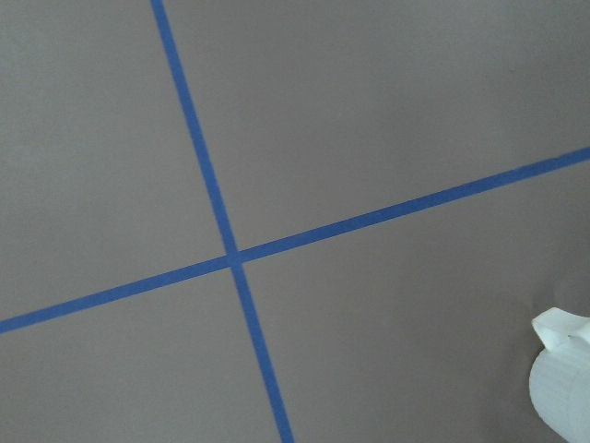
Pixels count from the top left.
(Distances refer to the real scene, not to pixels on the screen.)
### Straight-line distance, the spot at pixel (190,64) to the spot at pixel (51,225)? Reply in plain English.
approx 6.9 inches

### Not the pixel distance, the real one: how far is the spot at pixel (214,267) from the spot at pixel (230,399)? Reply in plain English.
Straight line: 4.1 inches.

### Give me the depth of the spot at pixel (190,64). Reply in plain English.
It's 13.9 inches away.

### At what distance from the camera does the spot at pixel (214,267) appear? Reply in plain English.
Maybe 13.5 inches.

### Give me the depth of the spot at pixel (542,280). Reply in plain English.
About 13.0 inches.

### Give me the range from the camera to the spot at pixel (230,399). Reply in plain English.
I'd estimate 13.2 inches.

